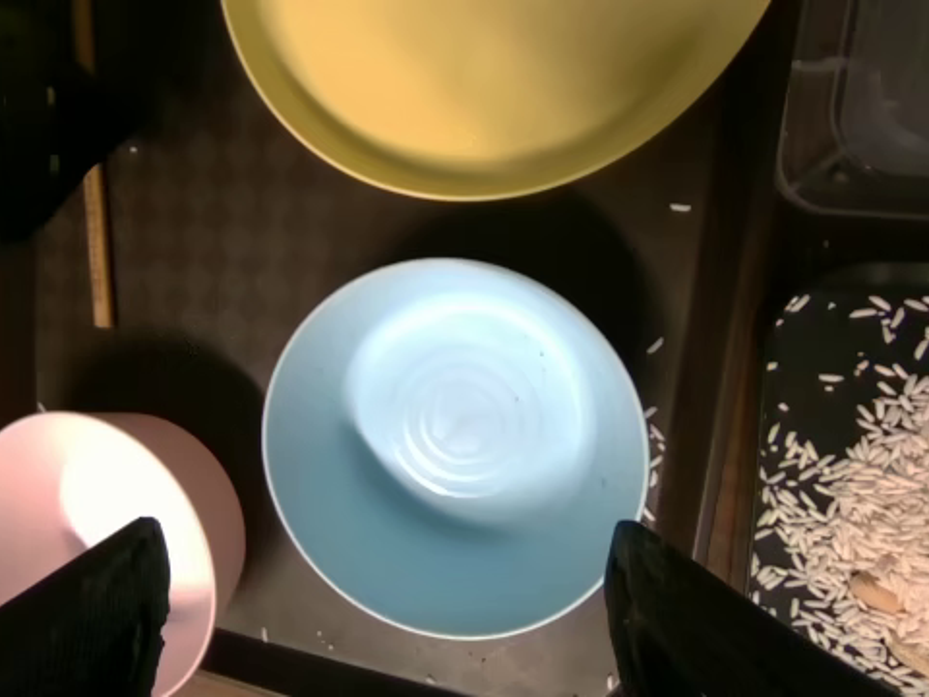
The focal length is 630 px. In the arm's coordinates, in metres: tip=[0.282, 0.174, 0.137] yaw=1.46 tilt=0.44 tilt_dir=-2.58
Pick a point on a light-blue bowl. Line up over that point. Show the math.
Light-blue bowl: pixel (455, 434)
Where the gripper would land: (490, 406)
Error right in the picture ≈ -0.013 m
Error up in the picture ≈ -0.011 m
Picture right, in the arm's axes = (cos(yaw), sin(yaw)) = (cos(1.46), sin(1.46)) = (0.111, 0.994)
Picture up, in the arm's axes = (-sin(yaw), cos(yaw)) = (-0.994, 0.111)
Move = error right * picture right + error up * picture up = -0.013 * (0.111, 0.994) + (-0.011) * (-0.994, 0.111) = (0.009, -0.014) m
Target = tip + move = (0.282, 0.174) + (0.009, -0.014) = (0.291, 0.160) m
Length of the move = sqrt(0.009^2 + (-0.014)^2) = 0.017 m
Lined up already (within 0.02 m)? 0.017 < 0.02, so yes
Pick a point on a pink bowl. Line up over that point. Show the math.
Pink bowl: pixel (78, 473)
Where the gripper would land: (490, 406)
Error right in the picture ≈ -0.188 m
Error up in the picture ≈ -0.041 m
Picture right, in the arm's axes = (cos(yaw), sin(yaw)) = (cos(1.46), sin(1.46)) = (0.111, 0.994)
Picture up, in the arm's axes = (-sin(yaw), cos(yaw)) = (-0.994, 0.111)
Move = error right * picture right + error up * picture up = -0.188 * (0.111, 0.994) + (-0.041) * (-0.994, 0.111) = (0.020, -0.191) m
Target = tip + move = (0.282, 0.174) + (0.020, -0.191) = (0.302, -0.017) m
Length of the move = sqrt(0.020^2 + (-0.191)^2) = 0.192 m
Lined up already (within 0.02 m)? 0.192 >= 0.02, so no
